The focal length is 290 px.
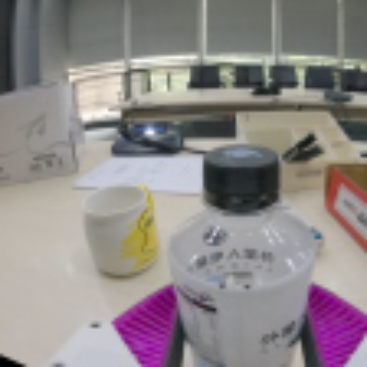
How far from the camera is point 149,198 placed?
0.344m

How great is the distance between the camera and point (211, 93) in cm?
231.2

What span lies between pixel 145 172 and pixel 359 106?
1551 mm

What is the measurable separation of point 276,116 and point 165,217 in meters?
0.333

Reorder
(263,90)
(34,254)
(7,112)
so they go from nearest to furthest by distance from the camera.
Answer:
(34,254)
(7,112)
(263,90)

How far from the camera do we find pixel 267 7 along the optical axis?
4345 mm

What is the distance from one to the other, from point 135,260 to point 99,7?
18.103ft

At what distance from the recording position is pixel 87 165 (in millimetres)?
738

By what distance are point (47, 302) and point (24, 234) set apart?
0.189 m

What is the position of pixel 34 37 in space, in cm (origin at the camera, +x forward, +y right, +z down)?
(380.4, -264.4, -231.2)

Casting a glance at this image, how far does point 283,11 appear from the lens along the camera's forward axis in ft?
14.232

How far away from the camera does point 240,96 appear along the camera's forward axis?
1.997 meters

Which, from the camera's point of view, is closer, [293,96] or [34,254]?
[34,254]

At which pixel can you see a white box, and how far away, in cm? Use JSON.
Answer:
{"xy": [24, 135], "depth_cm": 61.1}

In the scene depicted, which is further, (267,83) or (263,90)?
(267,83)

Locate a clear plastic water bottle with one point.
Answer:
(244, 293)

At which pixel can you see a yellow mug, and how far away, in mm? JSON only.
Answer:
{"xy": [122, 231], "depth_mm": 303}

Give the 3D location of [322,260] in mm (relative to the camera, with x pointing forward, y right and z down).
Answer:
(313, 167, 97)

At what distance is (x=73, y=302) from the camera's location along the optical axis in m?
0.287

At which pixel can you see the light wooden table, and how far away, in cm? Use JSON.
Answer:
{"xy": [24, 267], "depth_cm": 34.8}

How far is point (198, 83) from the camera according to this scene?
452.6 cm
